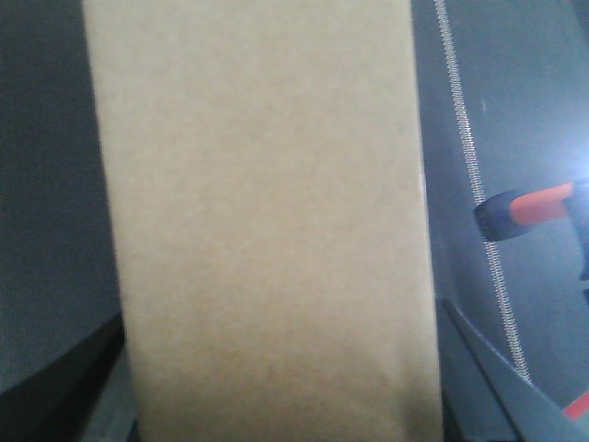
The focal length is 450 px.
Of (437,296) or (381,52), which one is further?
(437,296)

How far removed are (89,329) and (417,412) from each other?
0.276 m

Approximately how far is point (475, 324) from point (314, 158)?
1.752 feet

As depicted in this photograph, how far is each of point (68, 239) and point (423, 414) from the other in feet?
0.866

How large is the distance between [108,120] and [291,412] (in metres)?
0.055

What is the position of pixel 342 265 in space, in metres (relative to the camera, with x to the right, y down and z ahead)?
(0.009, 0.010, 0.073)

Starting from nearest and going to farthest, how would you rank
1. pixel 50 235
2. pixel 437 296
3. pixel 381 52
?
pixel 381 52
pixel 50 235
pixel 437 296

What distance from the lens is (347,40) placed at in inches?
2.82

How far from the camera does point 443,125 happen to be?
560 millimetres

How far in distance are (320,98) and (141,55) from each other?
29mm

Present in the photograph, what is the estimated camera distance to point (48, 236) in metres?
0.281

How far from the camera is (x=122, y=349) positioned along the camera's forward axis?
0.090m

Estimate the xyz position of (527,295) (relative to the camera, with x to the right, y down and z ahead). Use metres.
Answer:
(0.288, 0.112, 0.546)

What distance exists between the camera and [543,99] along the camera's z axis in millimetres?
721

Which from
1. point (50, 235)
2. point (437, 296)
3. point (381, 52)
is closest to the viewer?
point (381, 52)

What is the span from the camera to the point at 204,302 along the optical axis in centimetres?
7.3

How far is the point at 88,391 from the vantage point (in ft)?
0.251

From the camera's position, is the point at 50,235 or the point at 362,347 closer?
the point at 362,347

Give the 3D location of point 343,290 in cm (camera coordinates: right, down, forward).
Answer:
(0.9, 1.4, 7.3)

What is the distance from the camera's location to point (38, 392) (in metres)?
0.068

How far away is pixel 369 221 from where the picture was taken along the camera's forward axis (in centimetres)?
7.3

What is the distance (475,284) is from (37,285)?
451 millimetres

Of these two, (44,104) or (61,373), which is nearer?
(61,373)
